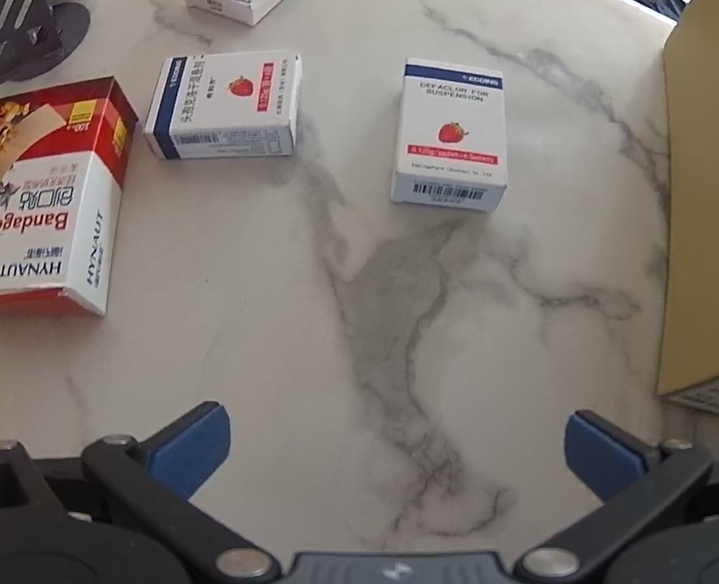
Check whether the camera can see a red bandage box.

Yes

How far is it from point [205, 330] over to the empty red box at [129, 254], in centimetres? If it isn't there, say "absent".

absent

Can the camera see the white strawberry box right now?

Yes

